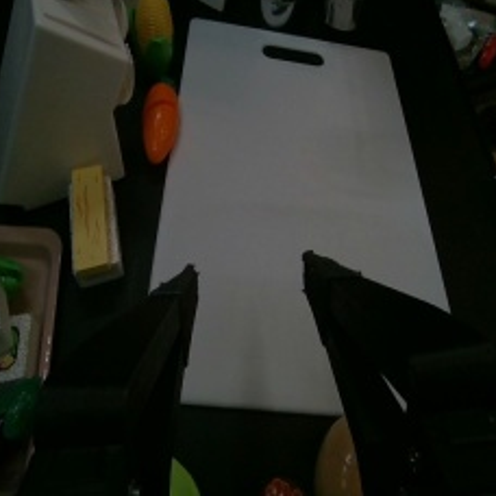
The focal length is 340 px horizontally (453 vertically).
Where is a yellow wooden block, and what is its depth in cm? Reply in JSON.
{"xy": [88, 194], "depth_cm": 29.0}
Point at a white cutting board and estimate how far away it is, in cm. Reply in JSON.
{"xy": [273, 159], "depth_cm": 37.4}
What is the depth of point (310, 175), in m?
0.373
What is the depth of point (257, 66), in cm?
43.3
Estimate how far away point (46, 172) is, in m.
0.290
